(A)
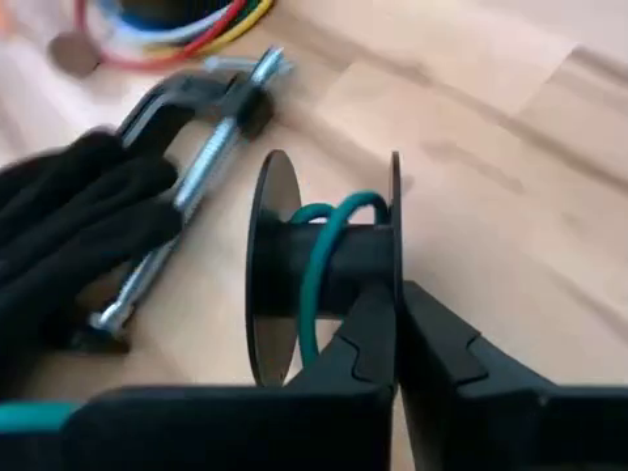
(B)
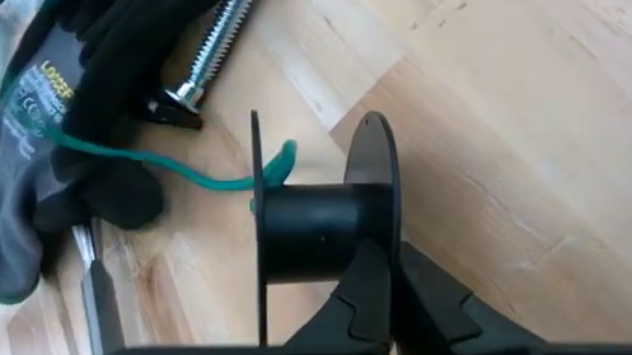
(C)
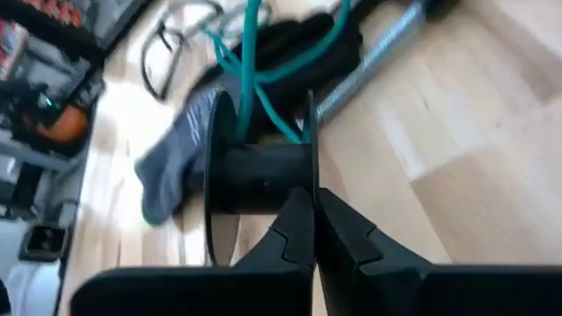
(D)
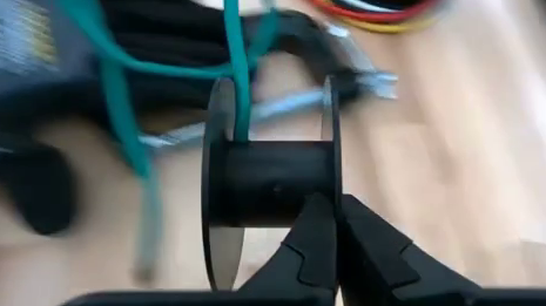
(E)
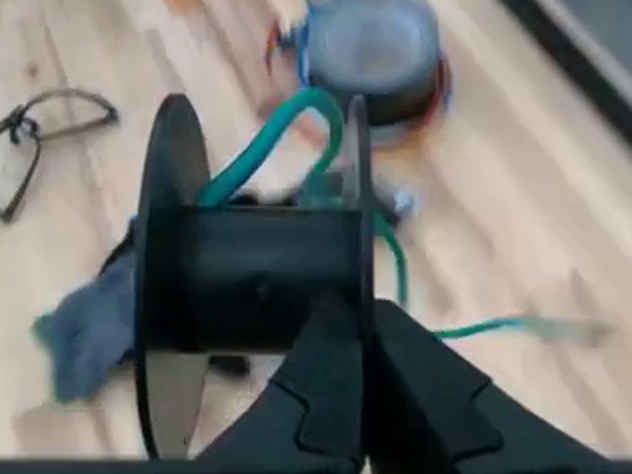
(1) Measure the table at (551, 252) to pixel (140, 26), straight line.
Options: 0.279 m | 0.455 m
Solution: 0.455 m
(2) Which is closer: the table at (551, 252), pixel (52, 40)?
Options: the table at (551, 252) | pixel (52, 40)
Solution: the table at (551, 252)
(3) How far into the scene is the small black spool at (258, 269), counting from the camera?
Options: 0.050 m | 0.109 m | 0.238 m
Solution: 0.109 m
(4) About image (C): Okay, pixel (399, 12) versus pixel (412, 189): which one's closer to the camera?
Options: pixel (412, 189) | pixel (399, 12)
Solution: pixel (412, 189)
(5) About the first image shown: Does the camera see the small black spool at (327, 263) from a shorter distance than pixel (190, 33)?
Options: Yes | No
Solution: Yes
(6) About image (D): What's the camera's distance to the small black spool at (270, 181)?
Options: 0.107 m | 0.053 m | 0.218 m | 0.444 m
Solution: 0.107 m
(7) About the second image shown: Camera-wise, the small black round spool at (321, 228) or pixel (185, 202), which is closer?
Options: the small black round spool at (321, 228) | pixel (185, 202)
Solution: the small black round spool at (321, 228)
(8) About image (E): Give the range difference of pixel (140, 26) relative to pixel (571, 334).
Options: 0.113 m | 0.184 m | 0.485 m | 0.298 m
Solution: 0.184 m
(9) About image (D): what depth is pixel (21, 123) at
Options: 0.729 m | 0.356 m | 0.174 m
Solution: 0.174 m
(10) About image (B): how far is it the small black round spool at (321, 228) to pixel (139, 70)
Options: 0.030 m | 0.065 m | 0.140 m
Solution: 0.140 m
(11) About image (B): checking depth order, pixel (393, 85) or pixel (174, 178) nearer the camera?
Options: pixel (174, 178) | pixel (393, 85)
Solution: pixel (393, 85)
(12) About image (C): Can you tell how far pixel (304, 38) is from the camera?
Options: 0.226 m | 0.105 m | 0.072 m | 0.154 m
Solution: 0.226 m
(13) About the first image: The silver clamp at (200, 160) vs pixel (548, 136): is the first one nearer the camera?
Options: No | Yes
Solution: No
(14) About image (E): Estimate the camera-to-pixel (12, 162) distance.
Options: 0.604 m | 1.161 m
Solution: 0.604 m
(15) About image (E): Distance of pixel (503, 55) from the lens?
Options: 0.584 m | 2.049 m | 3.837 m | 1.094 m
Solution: 0.584 m
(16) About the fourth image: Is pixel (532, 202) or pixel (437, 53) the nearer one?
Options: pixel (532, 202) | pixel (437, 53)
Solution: pixel (532, 202)
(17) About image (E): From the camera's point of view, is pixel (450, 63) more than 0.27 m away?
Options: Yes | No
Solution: Yes
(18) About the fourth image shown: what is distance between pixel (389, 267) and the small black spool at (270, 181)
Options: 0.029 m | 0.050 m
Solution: 0.050 m
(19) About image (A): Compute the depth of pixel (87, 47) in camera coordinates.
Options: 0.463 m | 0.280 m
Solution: 0.280 m
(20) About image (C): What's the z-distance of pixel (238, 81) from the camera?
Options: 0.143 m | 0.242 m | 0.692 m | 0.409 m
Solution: 0.242 m
